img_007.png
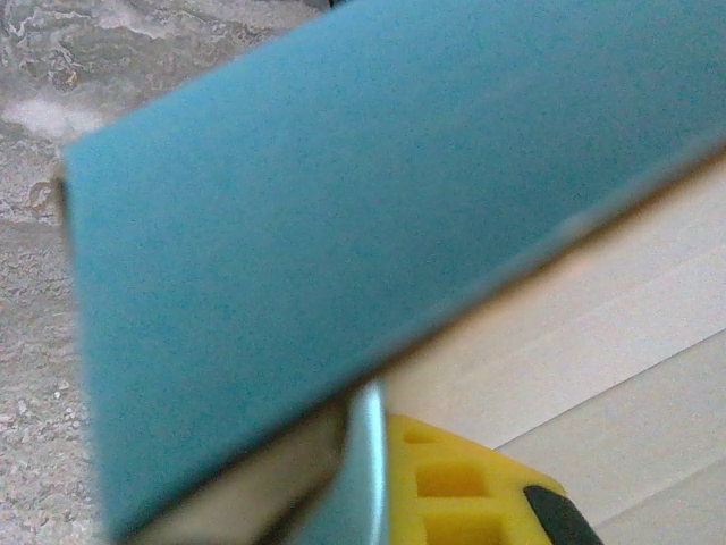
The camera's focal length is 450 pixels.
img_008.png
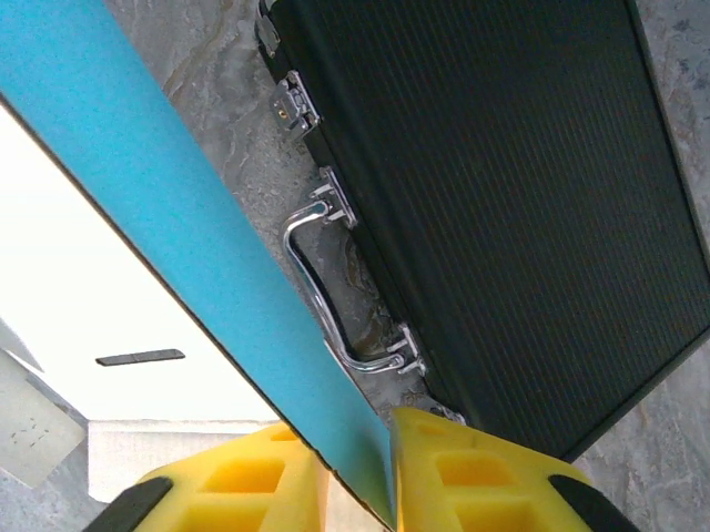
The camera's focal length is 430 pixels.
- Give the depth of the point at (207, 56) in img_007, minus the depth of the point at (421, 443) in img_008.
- 0.071 meters.
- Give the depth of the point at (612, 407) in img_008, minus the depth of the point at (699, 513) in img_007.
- 0.121 meters.
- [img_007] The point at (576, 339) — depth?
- 0.141 meters.
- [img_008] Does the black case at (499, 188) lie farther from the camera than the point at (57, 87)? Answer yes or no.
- Yes.
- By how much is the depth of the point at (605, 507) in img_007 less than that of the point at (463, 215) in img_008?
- 0.078 meters.
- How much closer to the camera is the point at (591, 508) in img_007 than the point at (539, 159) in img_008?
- 0.093 meters.
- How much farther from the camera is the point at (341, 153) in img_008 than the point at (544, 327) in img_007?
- 0.061 meters.
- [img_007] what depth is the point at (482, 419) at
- 0.137 meters.
